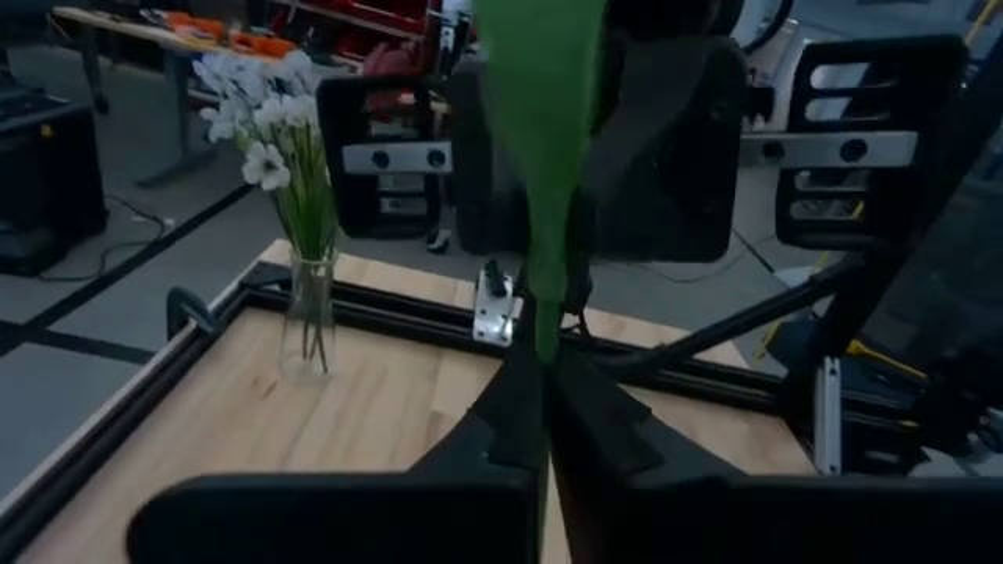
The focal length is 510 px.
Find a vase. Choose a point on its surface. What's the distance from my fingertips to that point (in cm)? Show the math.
Where the fingertips would meet: pixel (552, 375), depth ~ 11.0 cm
Vase: pixel (307, 326), depth ~ 51.9 cm
Ahead = object depth - fingertip depth = 51.9 - 11.0 = 40.9 cm
Right of the fingertips ~ -21.2 cm
Down from the fingertips ~ 2.2 cm
Straight-line distance = sqrt(ahead**2 + right**2 + down**2) = sqrt(40.9**2 + (-21.2)**2 + 2.2**2) = 46.1 cm
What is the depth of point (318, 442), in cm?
47.5
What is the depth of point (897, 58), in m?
0.142
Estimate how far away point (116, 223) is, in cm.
228.7
